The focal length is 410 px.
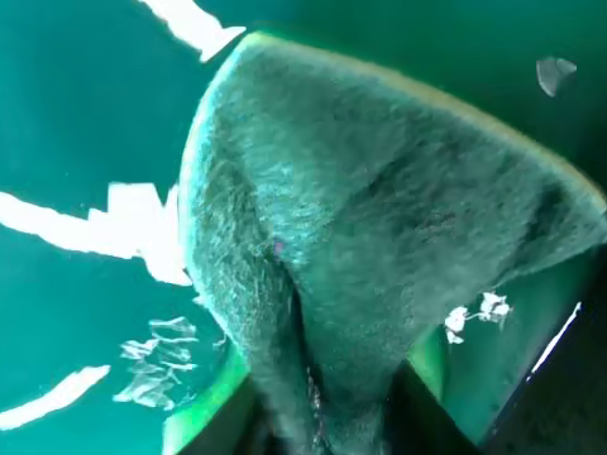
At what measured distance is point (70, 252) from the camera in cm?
9.9

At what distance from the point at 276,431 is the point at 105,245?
57 mm

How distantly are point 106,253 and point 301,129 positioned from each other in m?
0.061

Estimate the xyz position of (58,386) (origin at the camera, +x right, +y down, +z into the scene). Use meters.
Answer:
(-0.069, 0.045, 0.121)

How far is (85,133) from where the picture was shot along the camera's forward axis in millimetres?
86

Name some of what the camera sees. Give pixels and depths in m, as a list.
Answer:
- green sponge [372,216]: 0.068 m

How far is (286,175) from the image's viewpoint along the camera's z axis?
0.066 metres

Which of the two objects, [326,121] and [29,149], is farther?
[29,149]

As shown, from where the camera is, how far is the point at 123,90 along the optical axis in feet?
0.267

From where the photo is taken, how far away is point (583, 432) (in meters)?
0.099

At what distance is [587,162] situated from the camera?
0.085m

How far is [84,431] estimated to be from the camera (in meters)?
0.131

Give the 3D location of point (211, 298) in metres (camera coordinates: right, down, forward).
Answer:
(-0.016, 0.012, 0.073)

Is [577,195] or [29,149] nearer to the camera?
[577,195]

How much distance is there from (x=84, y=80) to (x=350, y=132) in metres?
0.054

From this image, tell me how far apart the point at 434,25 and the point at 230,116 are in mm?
42

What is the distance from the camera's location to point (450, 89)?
0.261 ft
